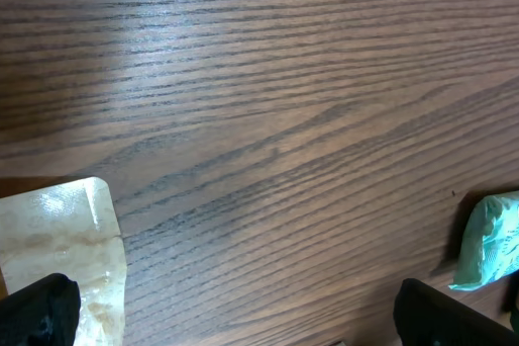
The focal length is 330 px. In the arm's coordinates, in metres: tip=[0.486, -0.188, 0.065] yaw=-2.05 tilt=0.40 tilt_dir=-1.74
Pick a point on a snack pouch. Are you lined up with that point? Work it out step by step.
Snack pouch: pixel (50, 243)
Spot straight below the gripper: (175, 203)
Gap right in the picture ≈ -0.052 m
Gap up in the picture ≈ -0.003 m
Picture right, in the arm's axes = (cos(yaw), sin(yaw)) = (cos(-2.05), sin(-2.05)) = (-0.461, -0.887)
Picture up, in the arm's axes = (-sin(yaw), cos(yaw)) = (0.887, -0.461)
Move = gap right × picture right + gap up × picture up = -0.052 × (-0.461, -0.887) + (-0.003) × (0.887, -0.461) = (0.021, 0.048) m
New position = tip + move = (0.486, -0.188) + (0.021, 0.048) = (0.507, -0.140) m
Distance to move = √(0.021² + 0.048²) = 0.052 m
Lined up (within 0.02 m)? 0.052 ≥ 0.02, so no
